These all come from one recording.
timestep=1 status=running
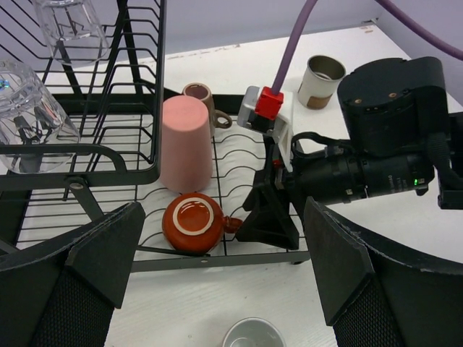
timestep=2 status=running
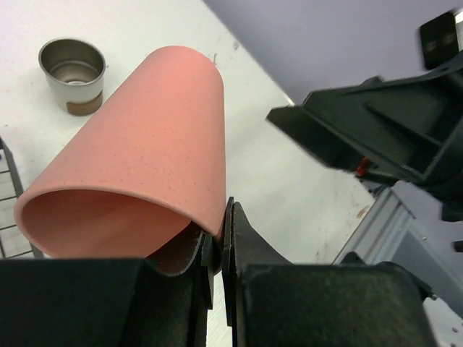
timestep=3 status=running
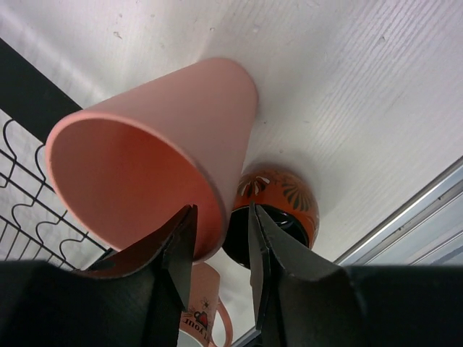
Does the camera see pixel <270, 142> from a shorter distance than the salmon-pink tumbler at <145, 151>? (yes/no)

No

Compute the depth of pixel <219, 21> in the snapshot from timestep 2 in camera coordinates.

Around 62.5cm

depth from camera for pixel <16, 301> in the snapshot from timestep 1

Around 6.5cm

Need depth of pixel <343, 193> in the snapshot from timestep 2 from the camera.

Around 57.2cm

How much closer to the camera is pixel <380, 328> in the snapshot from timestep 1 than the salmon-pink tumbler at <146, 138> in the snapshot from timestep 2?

3.6cm

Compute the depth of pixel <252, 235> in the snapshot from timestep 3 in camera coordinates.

Around 13.7cm

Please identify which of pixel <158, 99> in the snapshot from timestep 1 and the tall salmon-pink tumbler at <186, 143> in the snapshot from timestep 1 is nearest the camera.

Pixel <158, 99> in the snapshot from timestep 1

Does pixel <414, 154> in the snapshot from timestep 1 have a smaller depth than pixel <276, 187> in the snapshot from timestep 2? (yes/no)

Yes

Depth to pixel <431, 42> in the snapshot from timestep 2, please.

Around 23.8cm

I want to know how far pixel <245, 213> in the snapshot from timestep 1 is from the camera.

Around 42.8cm

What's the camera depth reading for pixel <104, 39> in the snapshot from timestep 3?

Around 22.2cm

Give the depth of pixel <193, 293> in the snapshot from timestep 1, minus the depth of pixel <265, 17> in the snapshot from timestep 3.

19.7cm

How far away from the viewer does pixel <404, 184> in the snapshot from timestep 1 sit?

Around 24.2cm

